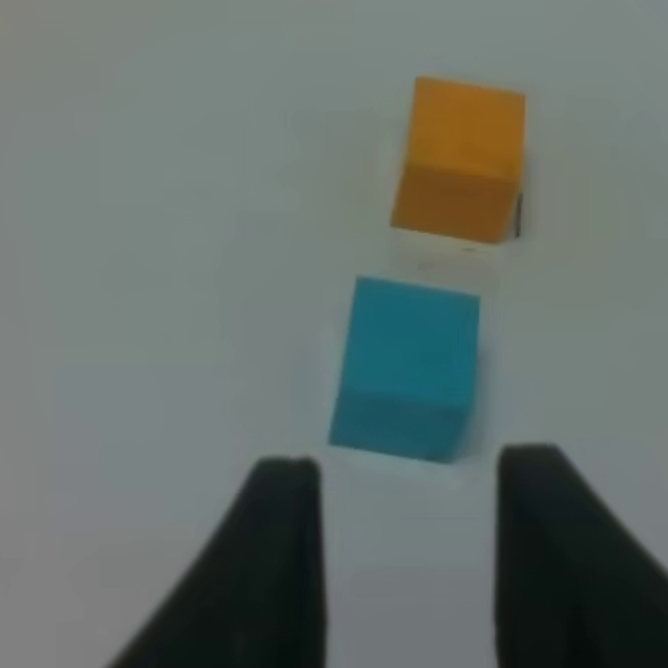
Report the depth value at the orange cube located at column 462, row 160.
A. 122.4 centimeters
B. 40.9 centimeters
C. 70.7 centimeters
B
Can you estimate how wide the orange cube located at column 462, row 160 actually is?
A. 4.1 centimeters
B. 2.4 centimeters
A
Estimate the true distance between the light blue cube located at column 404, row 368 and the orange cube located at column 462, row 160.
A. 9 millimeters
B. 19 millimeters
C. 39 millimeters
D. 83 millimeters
D
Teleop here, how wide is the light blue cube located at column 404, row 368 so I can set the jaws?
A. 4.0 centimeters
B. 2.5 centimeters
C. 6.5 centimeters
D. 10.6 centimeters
A
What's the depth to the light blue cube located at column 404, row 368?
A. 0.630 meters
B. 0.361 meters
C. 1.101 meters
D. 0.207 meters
B
